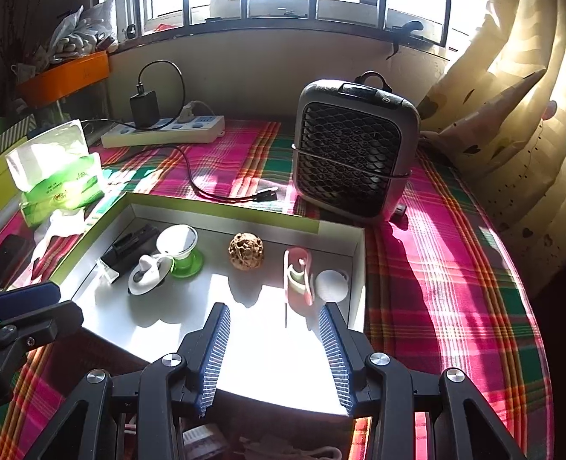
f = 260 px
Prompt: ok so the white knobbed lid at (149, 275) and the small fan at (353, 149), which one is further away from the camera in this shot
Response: small fan

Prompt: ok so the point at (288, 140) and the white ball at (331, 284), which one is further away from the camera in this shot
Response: point at (288, 140)

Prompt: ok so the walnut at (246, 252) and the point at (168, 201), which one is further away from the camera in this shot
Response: point at (168, 201)

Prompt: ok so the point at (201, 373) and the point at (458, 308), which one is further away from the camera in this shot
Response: point at (458, 308)

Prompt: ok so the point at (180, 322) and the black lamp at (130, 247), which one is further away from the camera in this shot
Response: black lamp at (130, 247)

